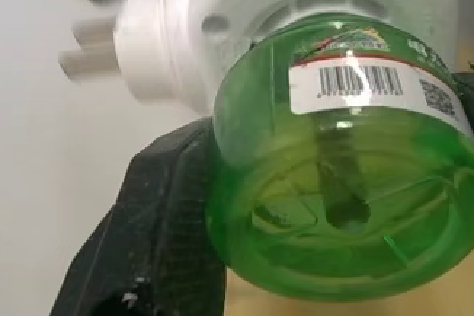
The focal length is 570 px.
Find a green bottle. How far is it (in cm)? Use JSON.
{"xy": [354, 184], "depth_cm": 8.0}
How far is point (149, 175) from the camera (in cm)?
7.8
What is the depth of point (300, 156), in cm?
7.5
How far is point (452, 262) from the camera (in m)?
0.089
